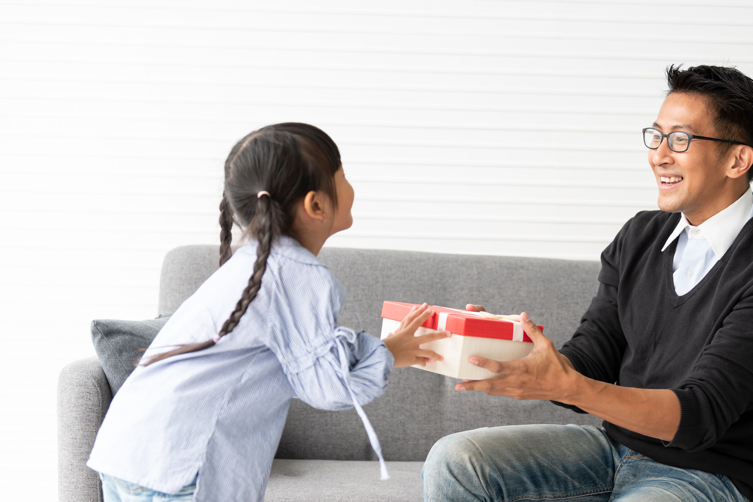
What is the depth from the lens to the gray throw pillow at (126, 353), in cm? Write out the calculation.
Edge pixels: (169, 313), (113, 395)
True span across the line of sight ~ 14.4 cm
Span in pixels = sqrt((169 - 113)**2 + (395 - 313)**2) = 99 px
Focal length ~ 1910 px
Depth = focal length * true span / span in pixels = 1910 * 14.4 / 99 = 277.8 cm
